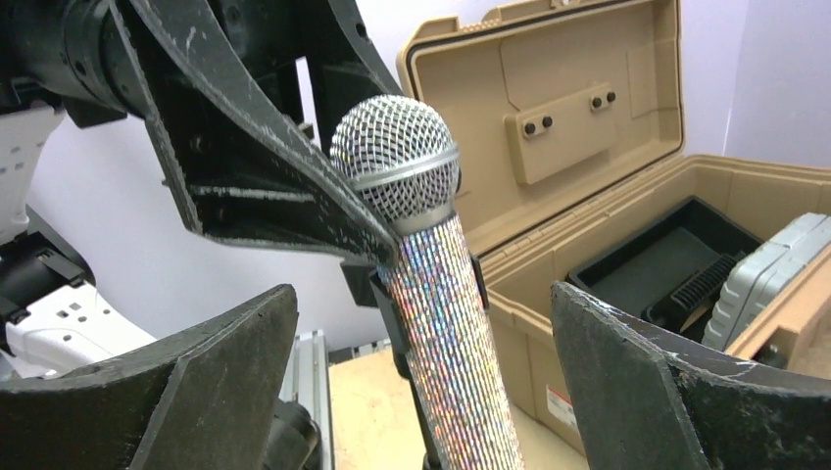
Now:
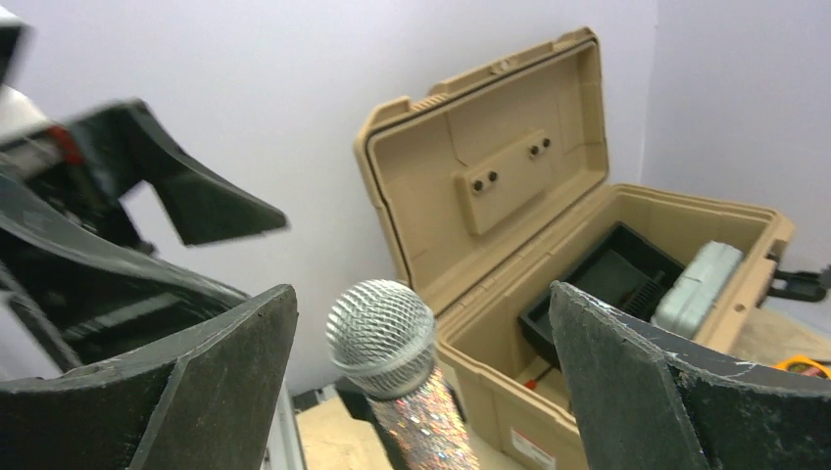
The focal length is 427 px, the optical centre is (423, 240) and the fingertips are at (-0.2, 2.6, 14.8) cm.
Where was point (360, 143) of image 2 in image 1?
[403, 56]
